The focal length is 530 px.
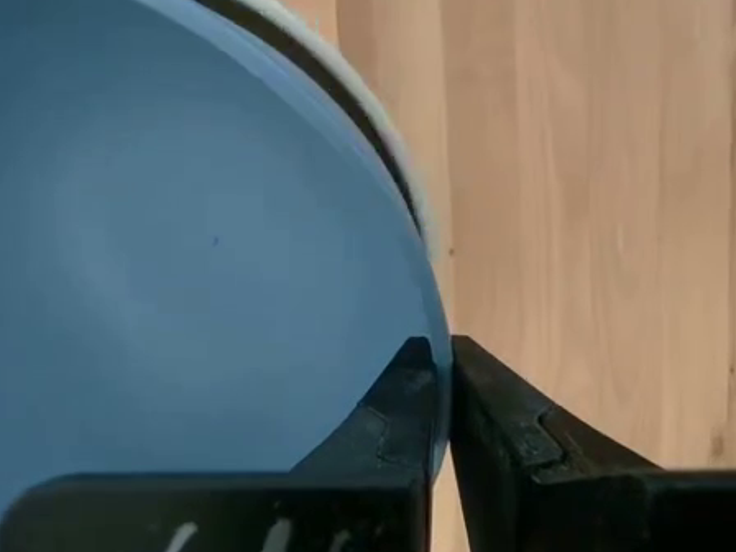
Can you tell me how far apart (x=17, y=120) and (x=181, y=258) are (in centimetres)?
4.7

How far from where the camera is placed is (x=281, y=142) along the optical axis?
115 millimetres

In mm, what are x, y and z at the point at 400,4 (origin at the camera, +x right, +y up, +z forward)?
(21, 181, 351)

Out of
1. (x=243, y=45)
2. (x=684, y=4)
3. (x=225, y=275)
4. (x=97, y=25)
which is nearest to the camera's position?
(x=243, y=45)

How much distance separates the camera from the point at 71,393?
0.488 ft

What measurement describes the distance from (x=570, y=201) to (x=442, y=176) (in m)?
0.088

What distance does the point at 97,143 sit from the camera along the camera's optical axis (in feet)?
0.417

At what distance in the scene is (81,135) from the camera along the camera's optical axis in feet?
0.414

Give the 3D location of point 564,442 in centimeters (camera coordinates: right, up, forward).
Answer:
(2.4, -2.0, 6.2)

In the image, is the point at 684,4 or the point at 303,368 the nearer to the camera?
the point at 303,368

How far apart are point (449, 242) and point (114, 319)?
252mm

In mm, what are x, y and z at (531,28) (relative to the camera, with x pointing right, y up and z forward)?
(108, 164, 344)

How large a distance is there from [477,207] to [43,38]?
0.285 m

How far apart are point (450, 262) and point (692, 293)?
0.546 feet

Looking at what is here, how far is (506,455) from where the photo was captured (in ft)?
0.215

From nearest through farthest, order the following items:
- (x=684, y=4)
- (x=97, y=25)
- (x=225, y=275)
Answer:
(x=97, y=25) → (x=225, y=275) → (x=684, y=4)

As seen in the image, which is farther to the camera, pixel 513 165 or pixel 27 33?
pixel 513 165

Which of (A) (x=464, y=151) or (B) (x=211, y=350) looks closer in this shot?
(B) (x=211, y=350)

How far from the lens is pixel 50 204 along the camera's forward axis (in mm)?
136

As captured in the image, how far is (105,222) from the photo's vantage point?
13.8cm

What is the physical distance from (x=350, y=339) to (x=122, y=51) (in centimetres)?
7.9

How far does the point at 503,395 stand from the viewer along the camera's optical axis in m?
0.077

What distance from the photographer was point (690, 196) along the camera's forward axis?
1.128 ft
